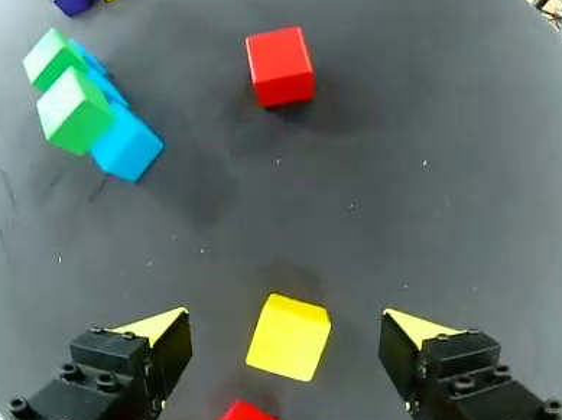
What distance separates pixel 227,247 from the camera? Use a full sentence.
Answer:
The distance between the camera and pixel 227,247 comes out to 15.9 centimetres.
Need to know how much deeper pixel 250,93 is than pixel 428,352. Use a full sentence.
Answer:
With pixel 428,352 set to zero depth, pixel 250,93 sits at 9.8 centimetres.
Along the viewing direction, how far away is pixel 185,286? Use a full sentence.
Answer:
The range from the camera to pixel 185,286 is 15.9 centimetres.
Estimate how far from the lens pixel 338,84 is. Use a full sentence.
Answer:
Seen from the camera, pixel 338,84 lies at a depth of 16.6 centimetres.
